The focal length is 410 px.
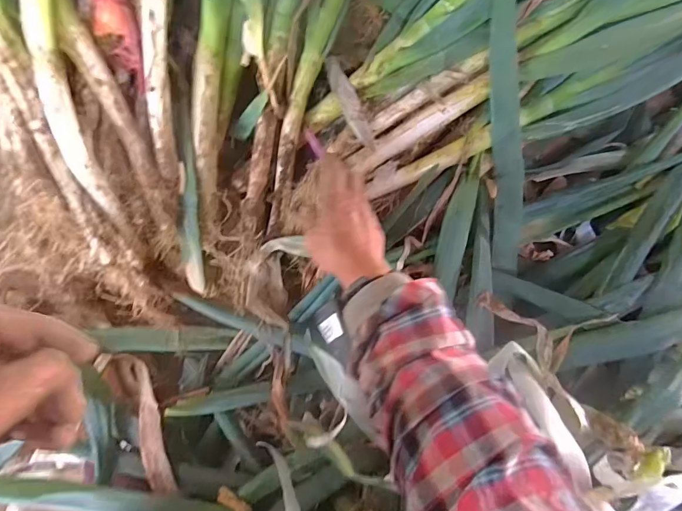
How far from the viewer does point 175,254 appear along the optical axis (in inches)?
21.23

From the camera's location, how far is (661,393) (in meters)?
0.429

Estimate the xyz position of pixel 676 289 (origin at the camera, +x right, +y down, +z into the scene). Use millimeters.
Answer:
(408, 41, 467)

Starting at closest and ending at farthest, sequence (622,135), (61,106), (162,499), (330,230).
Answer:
(330,230)
(61,106)
(162,499)
(622,135)

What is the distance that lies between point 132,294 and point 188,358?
0.341 ft

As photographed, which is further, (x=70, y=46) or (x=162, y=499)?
(x=162, y=499)

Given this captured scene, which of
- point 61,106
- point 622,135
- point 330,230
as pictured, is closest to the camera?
point 330,230

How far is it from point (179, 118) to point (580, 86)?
500 millimetres

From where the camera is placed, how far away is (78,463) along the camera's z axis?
1.861ft

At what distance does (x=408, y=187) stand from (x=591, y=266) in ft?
0.871

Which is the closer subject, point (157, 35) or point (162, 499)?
point (157, 35)

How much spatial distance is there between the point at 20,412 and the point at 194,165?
0.367m

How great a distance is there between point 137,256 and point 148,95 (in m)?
0.187

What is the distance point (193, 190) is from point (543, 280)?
46.3 centimetres

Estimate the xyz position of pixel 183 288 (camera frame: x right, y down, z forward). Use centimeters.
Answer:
(-20.3, 4.2, 55.3)

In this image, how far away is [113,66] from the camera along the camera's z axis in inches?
18.53

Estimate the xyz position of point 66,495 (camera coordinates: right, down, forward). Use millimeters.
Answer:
(-304, 268, 490)

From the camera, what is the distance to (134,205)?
20.67 inches

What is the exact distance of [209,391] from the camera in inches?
20.89

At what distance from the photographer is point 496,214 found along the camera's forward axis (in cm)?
50.3

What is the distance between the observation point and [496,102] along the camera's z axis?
1.536 feet

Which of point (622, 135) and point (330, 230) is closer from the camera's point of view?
point (330, 230)

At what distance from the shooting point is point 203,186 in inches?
20.00
